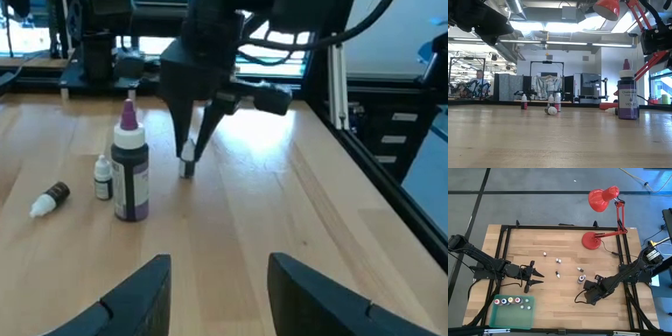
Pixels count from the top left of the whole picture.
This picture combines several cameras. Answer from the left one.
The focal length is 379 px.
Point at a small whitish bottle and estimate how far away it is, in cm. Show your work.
Position in the image: (103, 179)
Opposite edges: (101, 154), (103, 200)
Size in the image = sqrt((103 - 101)^2 + (200 - 154)^2) = 46 px
Physical size ≈ 4.8 cm
Distance = focal length * physical size / size in the image = 379 * 4.8 / 46 = 39.5 cm
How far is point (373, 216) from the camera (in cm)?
40.8
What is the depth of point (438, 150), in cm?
229.7
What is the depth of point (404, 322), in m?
0.064
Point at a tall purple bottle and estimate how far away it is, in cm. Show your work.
Position in the image: (132, 168)
Opposite edges: (111, 159), (148, 159)
Size in the image = 148 - 111 = 37 px
Physical size ≈ 3.3 cm
Distance = focal length * physical size / size in the image = 379 * 3.3 / 37 = 33.8 cm
